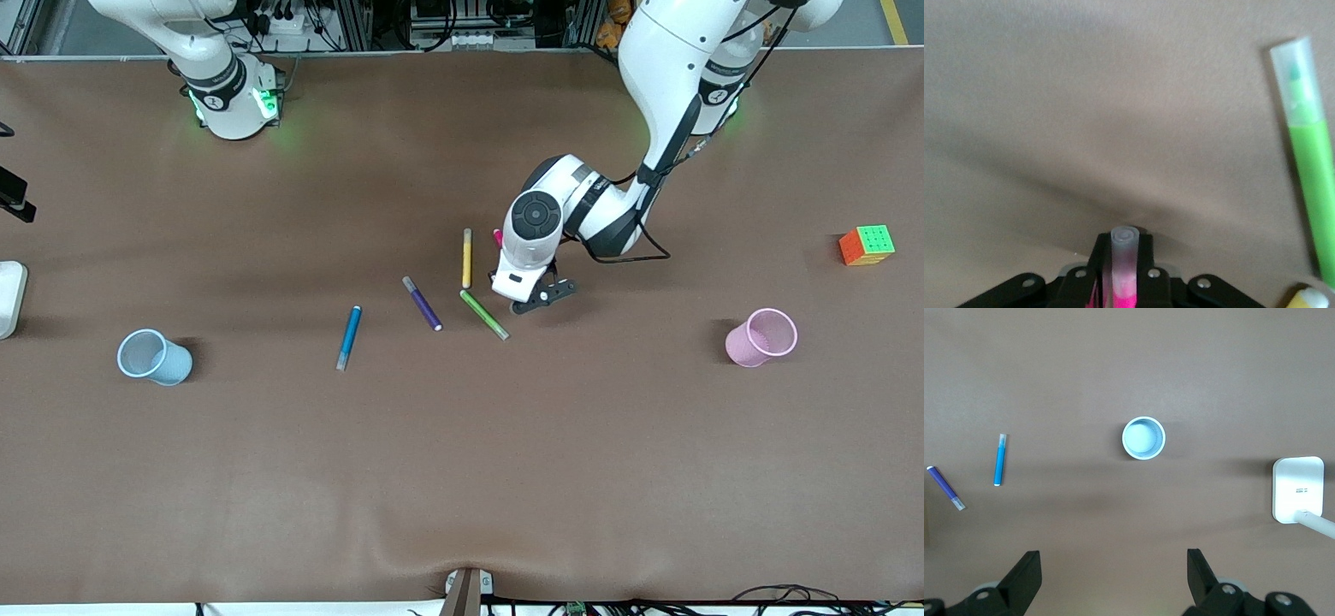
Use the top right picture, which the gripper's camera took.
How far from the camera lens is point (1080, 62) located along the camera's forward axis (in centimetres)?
13.5

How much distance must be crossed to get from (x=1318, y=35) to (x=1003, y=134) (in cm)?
15.2

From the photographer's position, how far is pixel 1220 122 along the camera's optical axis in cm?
13.6

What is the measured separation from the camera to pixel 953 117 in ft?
0.49

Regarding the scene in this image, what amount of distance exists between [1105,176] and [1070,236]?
0.04 metres

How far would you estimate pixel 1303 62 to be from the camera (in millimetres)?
117

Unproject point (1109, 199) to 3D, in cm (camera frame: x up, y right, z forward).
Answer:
(-2.4, -1.0, 15.5)

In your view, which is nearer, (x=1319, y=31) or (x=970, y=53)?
(x=1319, y=31)

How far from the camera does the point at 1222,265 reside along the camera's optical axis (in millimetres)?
160

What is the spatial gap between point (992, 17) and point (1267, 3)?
119 mm

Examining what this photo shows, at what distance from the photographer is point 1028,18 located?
0.433 feet

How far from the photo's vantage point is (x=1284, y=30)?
0.12 m

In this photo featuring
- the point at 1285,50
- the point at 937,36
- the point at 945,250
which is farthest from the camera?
the point at 945,250

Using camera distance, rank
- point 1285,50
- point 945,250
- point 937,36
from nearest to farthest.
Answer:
1. point 1285,50
2. point 937,36
3. point 945,250

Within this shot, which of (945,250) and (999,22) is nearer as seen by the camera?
(999,22)

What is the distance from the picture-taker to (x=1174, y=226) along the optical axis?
155 millimetres

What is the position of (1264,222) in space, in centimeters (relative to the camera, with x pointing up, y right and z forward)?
(-3.5, 7.0, 14.9)

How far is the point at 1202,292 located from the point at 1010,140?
0.11 metres

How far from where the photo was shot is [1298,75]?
4.66 inches

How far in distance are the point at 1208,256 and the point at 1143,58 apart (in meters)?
0.11

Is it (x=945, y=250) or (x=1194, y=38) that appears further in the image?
(x=945, y=250)

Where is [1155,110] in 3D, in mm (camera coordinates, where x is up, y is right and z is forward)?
(20, 12, 138)

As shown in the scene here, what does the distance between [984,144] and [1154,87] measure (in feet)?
0.30
